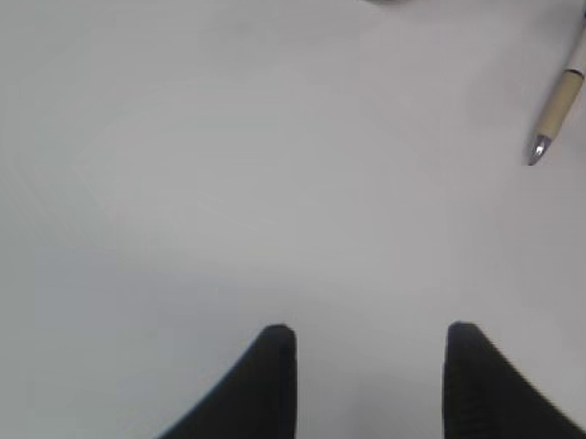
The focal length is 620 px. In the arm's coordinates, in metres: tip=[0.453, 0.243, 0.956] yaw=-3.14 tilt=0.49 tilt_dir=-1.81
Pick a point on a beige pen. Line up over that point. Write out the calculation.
Beige pen: pixel (585, 46)
Where the gripper would land: (316, 309)
Offset right in the picture ≈ 0.143 m
Offset up in the picture ≈ 0.142 m
Picture right, in the arm's axes = (cos(yaw), sin(yaw)) = (cos(-3.14), sin(-3.14)) = (-1.000, -0.002)
Picture up, in the arm's axes = (-sin(yaw), cos(yaw)) = (0.002, -1.000)
Move = offset right * picture right + offset up * picture up = 0.143 * (-1.000, -0.002) + 0.142 * (0.002, -1.000) = (-0.143, -0.142) m
New position = tip + move = (0.453, 0.243) + (-0.143, -0.142) = (0.310, 0.101) m
Length of the move = sqrt((-0.143)^2 + (-0.142)^2) = 0.202 m
Lined up already (within 0.02 m)? 0.202 >= 0.02, so no
